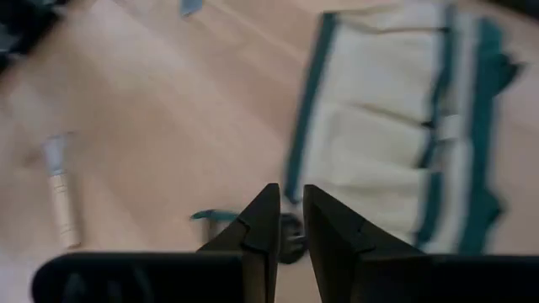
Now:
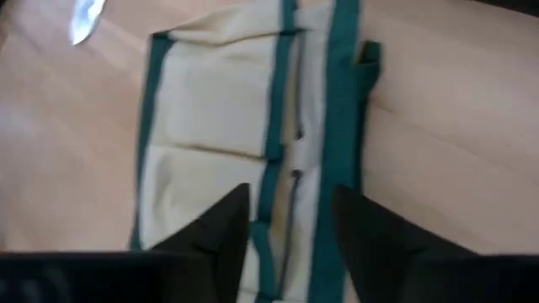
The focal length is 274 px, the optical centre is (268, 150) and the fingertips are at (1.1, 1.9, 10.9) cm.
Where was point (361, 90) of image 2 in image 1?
[498, 85]
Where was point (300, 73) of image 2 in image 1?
[451, 64]
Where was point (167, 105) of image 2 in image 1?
[334, 70]
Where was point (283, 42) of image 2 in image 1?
[442, 37]
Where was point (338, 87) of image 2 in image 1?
[483, 79]
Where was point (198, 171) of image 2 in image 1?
[360, 127]
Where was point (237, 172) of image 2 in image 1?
[395, 132]
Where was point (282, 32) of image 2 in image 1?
[443, 29]
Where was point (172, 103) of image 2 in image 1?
[339, 69]
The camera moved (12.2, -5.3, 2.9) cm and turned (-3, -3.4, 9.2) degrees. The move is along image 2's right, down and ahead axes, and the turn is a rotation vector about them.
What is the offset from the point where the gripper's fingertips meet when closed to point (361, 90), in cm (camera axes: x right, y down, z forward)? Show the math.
Match in image 1: (498, 85)
Lens distortion: small
Without the rotation = (498, 85) rotated by (3, 3.4, -9.2) degrees = (516, 26)
Parallax in x = 516 - 361 = 155 px
Pixels from centre = 516 - 268 = 248 px
Depth = (focal length · move right - pixels from centre · move ahead) / parallax = (274 · 12.2 - 248 · 2.9) / 155 = (3342.8 - 719.2) / 155 = 2623.6 / 155 = 16.9 cm
Right of the camera = (x - centre x) · depth / focal length = (361 - 268) · 16.9 / 274 = 5.7 cm
Down from the camera = (y - centre y) · depth / focal length = (90 - 150) · 16.9 / 274 = -3.7 cm
From the fingertips = (right, down, depth) - fingertips = (5.7, -3.7, 16.9) - (1.1, 1.9, 10.9) = (4.6, -5.6, 6.0) cm
If I closed now, would that point be between the fingertips? no
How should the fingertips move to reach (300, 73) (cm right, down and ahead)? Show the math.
Match in image 1: (451, 64)
Lens distortion: small
Without the rotation = (451, 64) rotated by (3, 3.4, -9.2) degrees = (461, 12)
Parallax in x = 461 - 300 = 161 px
Pixels from centre = 461 - 268 = 193 px
Depth = (focal length · move right - pixels from centre · move ahead) / parallax = (274 · 12.2 - 193 · 2.9) / 161 = (3342.8 - 559.7) / 161 = 2783.1 / 161 = 17.3 cm
Right of the camera = (x - centre x) · depth / focal length = (300 - 268) · 17.3 / 274 = 2.0 cm
Down from the camera = (y - centre y) · depth / focal length = (73 - 150) · 17.3 / 274 = -4.9 cm
From the fingertips = (right, down, depth) - fingertips = (2.0, -4.9, 17.3) - (1.1, 1.9, 10.9) = (0.9, -6.8, 6.4) cm
If I closed now, would that point be between the fingertips? no
